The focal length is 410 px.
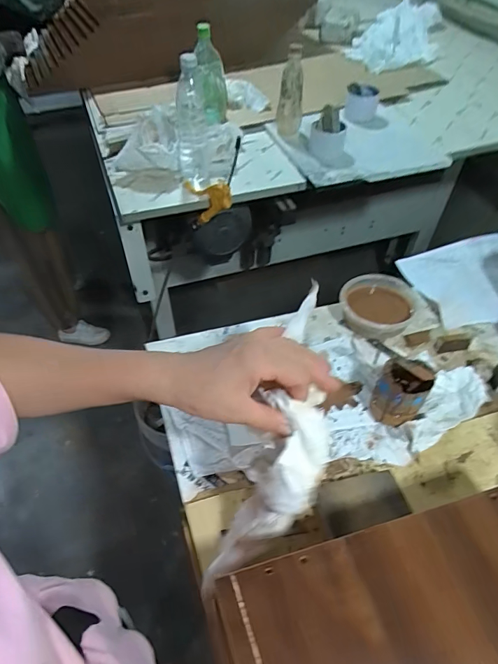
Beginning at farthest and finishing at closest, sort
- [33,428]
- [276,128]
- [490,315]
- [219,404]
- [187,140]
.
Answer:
[33,428] > [276,128] > [187,140] > [490,315] > [219,404]

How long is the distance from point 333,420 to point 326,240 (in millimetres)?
1253

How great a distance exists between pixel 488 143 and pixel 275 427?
1.16 meters

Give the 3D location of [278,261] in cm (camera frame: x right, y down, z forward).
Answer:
(10.7, -23.7, 167.4)

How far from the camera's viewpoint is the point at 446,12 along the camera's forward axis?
1.81 meters

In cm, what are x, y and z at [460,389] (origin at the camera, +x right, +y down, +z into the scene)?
(30.8, 9.4, 60.8)

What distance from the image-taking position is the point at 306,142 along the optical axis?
3.717ft

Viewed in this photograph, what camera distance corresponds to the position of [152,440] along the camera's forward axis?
1.18 meters

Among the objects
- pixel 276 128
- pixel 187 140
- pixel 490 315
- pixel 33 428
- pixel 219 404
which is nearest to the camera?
pixel 219 404

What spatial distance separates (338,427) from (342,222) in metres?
1.28

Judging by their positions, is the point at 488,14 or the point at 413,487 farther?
the point at 488,14

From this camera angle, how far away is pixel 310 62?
5.033 ft

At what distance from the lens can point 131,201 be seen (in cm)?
97.0

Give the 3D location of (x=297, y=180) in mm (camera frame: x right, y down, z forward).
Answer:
(106, -320, 1047)

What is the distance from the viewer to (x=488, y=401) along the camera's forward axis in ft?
1.98

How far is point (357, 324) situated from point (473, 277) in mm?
270

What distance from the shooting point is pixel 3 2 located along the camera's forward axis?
4.850ft

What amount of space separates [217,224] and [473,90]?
893mm

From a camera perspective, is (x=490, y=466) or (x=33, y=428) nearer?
(x=490, y=466)

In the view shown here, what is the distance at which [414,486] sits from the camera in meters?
0.49

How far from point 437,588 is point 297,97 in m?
1.12

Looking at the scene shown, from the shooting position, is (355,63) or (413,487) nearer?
(413,487)

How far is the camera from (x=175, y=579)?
1.14 m
